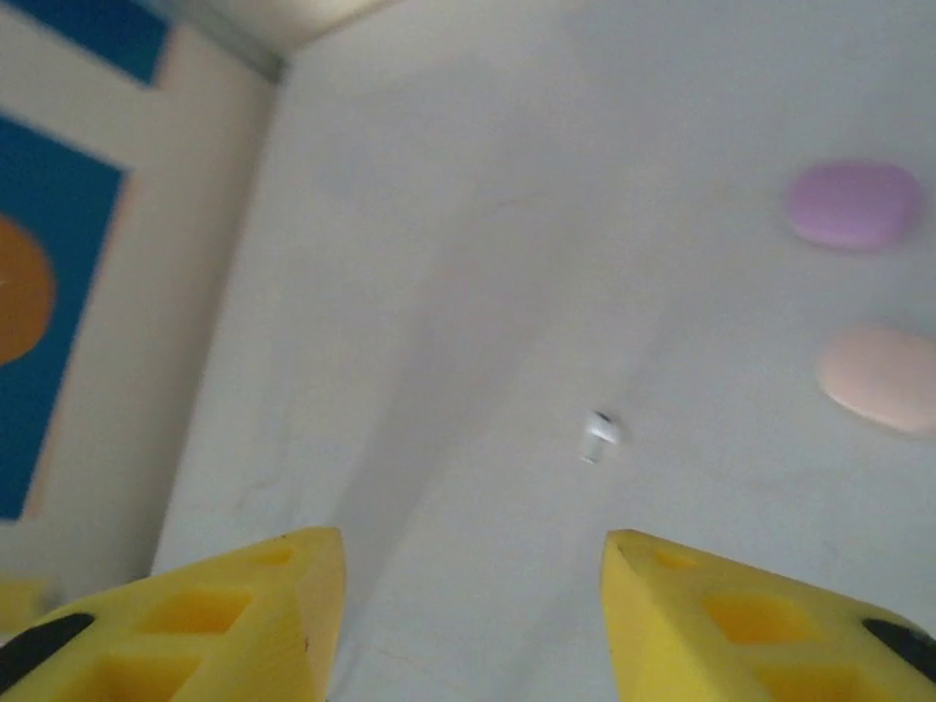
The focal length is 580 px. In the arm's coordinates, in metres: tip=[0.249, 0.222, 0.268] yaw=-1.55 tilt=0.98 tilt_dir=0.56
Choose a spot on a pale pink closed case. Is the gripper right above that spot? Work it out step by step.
Pale pink closed case: at (885, 378)
Spot straight below the gripper: (781, 553)
Error right in the image ≈ 0.059 m
Error up in the image ≈ 0.076 m
Image right, in the arm's axes = (cos(yaw), sin(yaw)) = (cos(-1.55), sin(-1.55)) = (0.021, -1.000)
Image up, in the arm's axes = (-sin(yaw), cos(yaw)) = (1.000, 0.021)
Move = error right · image right + error up · image up = 0.059 · (0.021, -1.000) + 0.076 · (1.000, 0.021) = (0.077, -0.057) m
Target = tip + move = (0.249, 0.222) + (0.077, -0.057) = (0.326, 0.165) m
Length of the move = √(0.077² + (-0.057)²) = 0.096 m
Lined up (within 0.02 m)? 0.096 ≥ 0.02, so no
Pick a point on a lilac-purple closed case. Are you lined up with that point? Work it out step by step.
Lilac-purple closed case: at (856, 202)
Spot straight below the gripper: (781, 553)
Error right in the image ≈ 0.063 m
Error up in the image ≈ 0.166 m
Image right, in the arm's axes = (cos(yaw), sin(yaw)) = (cos(-1.55), sin(-1.55)) = (0.021, -1.000)
Image up, in the arm's axes = (-sin(yaw), cos(yaw)) = (1.000, 0.021)
Move = error right · image right + error up · image up = 0.063 · (0.021, -1.000) + 0.166 · (1.000, 0.021) = (0.167, -0.060) m
Target = tip + move = (0.249, 0.222) + (0.167, -0.060) = (0.416, 0.162) m
Length of the move = √(0.167² + (-0.060)²) = 0.177 m
Lined up (within 0.02 m)? 0.177 ≥ 0.02, so no
